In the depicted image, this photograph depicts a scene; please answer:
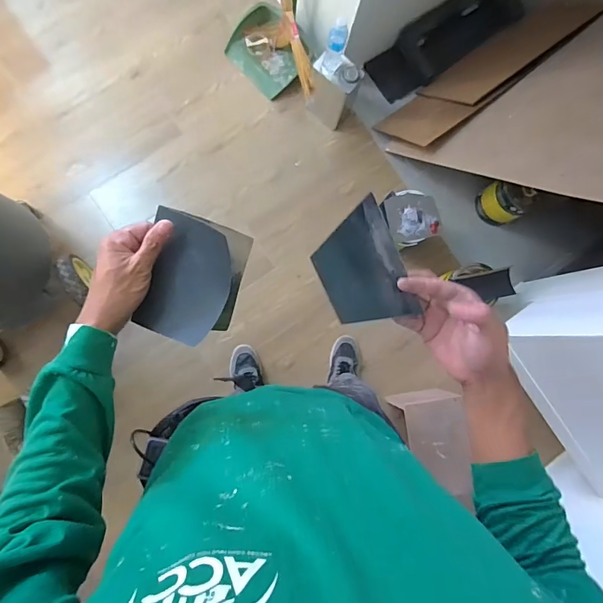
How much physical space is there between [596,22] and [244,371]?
1.617 meters

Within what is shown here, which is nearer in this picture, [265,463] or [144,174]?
[265,463]

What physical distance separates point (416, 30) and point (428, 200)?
0.661 m

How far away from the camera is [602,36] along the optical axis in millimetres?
1266

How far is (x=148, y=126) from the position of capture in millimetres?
1468

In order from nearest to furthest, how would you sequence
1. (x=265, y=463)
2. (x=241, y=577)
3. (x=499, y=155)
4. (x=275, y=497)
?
1. (x=241, y=577)
2. (x=275, y=497)
3. (x=265, y=463)
4. (x=499, y=155)

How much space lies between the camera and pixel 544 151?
1.289 metres

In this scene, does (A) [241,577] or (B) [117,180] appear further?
(B) [117,180]

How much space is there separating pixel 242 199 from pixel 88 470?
1225 millimetres

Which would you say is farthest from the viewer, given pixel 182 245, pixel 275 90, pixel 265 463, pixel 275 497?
pixel 275 90

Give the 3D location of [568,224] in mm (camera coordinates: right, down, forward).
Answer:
(863, -250, 1312)

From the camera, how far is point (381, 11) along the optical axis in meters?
1.371

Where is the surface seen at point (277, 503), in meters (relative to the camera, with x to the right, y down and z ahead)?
(-0.019, 0.161, 0.322)

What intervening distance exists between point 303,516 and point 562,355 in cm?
102.7

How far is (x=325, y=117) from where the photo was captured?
1.484 metres

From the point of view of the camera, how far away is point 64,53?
146.0 centimetres

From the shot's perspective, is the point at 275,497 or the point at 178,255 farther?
the point at 178,255

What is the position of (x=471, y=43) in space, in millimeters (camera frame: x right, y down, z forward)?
(630, -959, 1513)

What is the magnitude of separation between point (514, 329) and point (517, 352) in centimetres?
18.0

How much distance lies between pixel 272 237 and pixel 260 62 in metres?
0.653

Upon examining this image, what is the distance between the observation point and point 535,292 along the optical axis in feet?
4.281

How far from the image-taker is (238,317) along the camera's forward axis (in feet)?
5.017

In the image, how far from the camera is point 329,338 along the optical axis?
1.499 m
